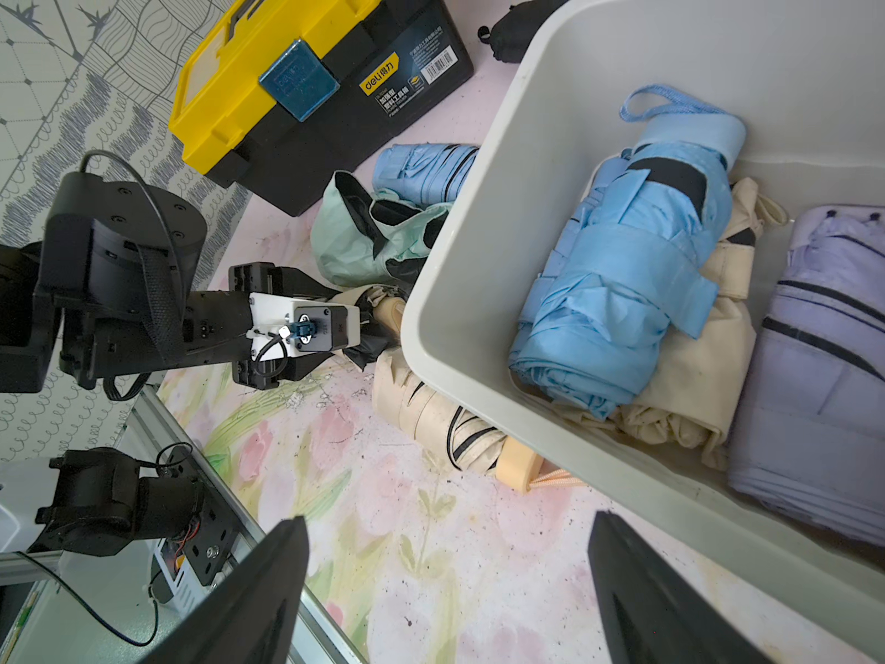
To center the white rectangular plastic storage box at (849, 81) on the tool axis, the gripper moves 18.2 cm to the right and 10.5 cm up.
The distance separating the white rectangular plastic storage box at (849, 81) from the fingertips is 25.0 cm.
